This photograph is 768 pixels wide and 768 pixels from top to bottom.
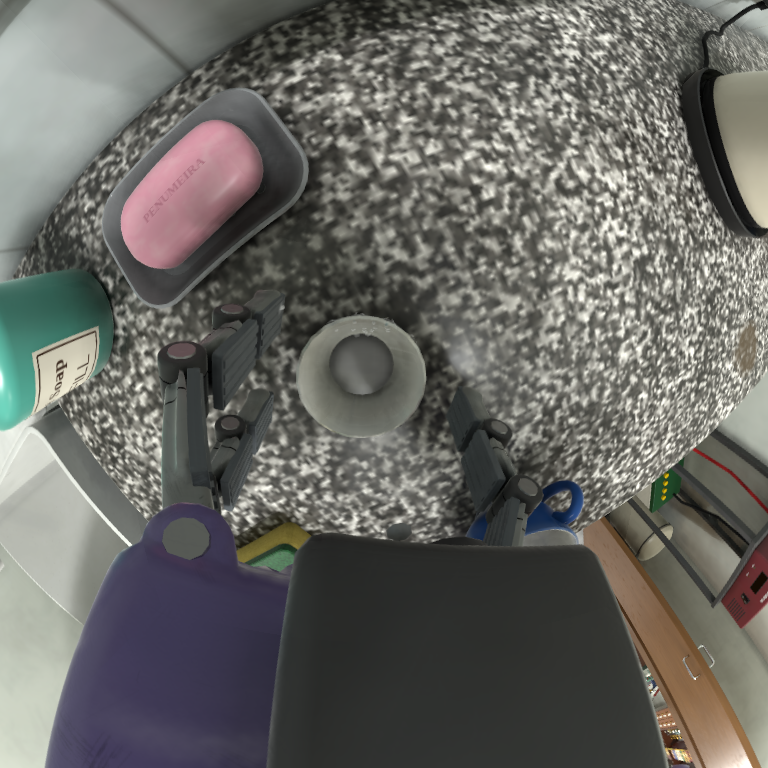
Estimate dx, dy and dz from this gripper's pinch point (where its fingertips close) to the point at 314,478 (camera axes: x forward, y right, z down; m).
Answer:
(0.073, -0.041, 0.061)

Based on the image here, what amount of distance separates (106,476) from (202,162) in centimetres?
34.4

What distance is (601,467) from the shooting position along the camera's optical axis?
0.804ft

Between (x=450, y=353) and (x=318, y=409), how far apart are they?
0.282 feet

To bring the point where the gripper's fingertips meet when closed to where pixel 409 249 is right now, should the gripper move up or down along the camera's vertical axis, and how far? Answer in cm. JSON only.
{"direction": "up", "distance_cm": 8.2}

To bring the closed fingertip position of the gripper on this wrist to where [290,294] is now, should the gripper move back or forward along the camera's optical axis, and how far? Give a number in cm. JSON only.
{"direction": "forward", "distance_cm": 2.6}

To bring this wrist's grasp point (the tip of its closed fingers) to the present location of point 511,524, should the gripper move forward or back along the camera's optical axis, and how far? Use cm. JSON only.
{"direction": "back", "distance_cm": 6.0}

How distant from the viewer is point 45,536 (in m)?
0.41

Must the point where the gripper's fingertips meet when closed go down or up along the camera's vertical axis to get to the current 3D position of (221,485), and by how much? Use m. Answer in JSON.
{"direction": "down", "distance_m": 0.032}

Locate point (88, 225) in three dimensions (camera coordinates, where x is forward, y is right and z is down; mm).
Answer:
(146, -209, -112)

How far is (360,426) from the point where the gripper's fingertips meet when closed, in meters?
0.04

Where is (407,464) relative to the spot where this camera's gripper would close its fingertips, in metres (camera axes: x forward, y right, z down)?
(0.072, 0.025, 0.050)

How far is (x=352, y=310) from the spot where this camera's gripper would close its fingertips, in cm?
5.9

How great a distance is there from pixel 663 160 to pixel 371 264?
9.99 inches

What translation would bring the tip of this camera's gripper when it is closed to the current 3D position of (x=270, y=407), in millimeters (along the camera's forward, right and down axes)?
(12, -51, 6)

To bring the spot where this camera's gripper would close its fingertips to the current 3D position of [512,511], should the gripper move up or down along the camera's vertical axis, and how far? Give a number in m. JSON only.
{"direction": "down", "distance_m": 0.036}

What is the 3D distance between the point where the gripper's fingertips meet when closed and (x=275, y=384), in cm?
7.5

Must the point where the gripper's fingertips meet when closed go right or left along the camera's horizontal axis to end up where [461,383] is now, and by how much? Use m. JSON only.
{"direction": "right", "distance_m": 0.058}

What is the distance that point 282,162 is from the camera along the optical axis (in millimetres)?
145

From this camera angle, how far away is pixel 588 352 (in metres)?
0.20
